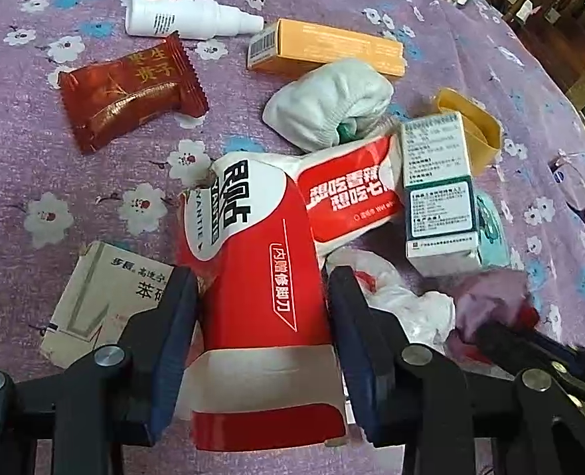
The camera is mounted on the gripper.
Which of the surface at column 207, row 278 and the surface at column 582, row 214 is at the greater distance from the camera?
The surface at column 582, row 214
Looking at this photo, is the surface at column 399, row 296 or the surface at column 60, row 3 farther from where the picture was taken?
The surface at column 60, row 3
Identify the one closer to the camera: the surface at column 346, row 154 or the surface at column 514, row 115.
The surface at column 346, row 154
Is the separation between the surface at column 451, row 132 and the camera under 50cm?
Yes
